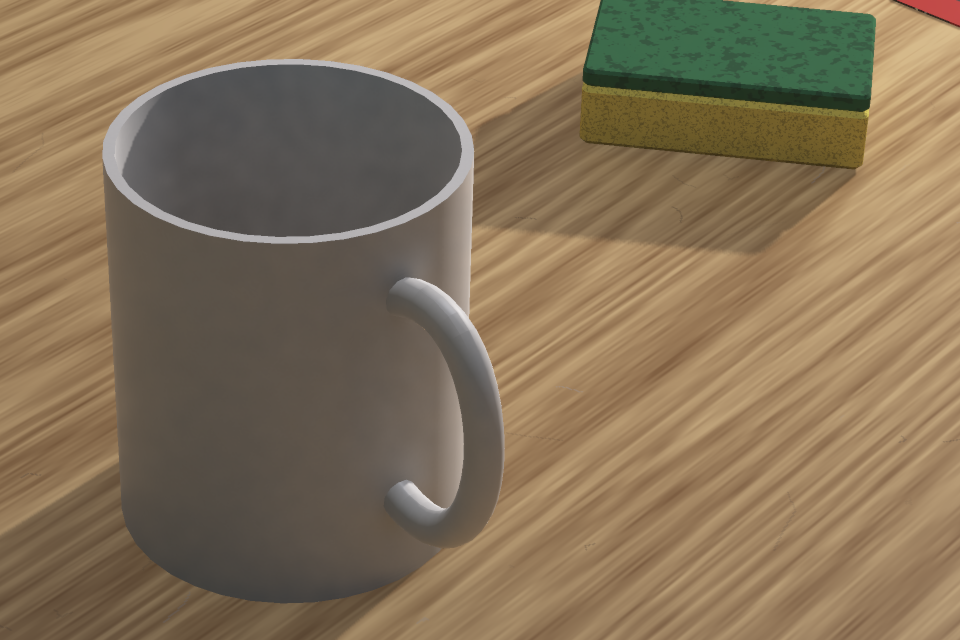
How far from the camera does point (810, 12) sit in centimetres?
92.1

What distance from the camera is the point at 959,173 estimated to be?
0.889 m

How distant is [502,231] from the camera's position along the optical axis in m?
0.851

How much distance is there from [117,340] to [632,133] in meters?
0.257

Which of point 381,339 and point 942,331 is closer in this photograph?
point 381,339

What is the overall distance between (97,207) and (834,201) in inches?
9.19

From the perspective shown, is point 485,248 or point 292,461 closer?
point 292,461

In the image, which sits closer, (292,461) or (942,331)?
(292,461)

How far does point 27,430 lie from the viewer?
0.756m

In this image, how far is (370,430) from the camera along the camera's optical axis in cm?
67.4

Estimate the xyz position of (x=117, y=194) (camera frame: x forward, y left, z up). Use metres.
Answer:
(0.657, 0.087, 0.030)

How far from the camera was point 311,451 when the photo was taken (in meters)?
0.671

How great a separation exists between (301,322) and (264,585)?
0.265 ft

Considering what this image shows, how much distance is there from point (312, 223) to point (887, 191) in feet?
0.741

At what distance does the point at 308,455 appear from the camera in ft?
2.204

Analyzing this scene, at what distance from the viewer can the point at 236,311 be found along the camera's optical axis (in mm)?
649

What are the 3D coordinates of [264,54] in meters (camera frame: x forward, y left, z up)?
(0.945, 0.074, 0.092)
